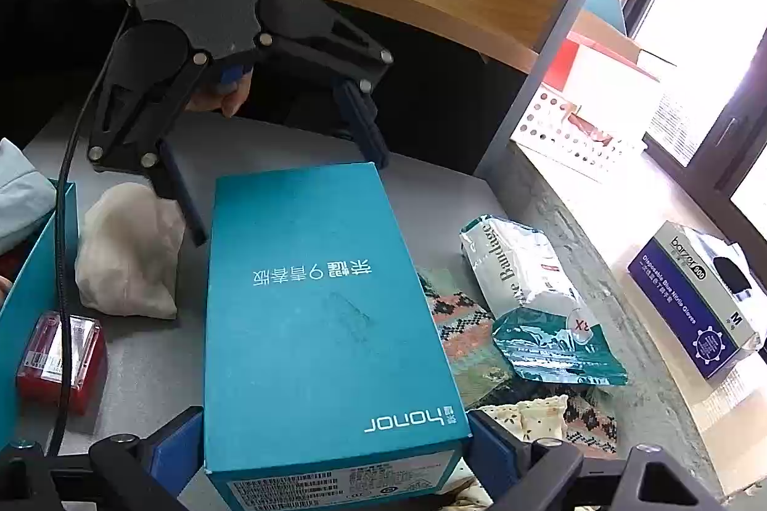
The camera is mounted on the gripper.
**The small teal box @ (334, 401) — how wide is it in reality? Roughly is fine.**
Maybe 3 in.

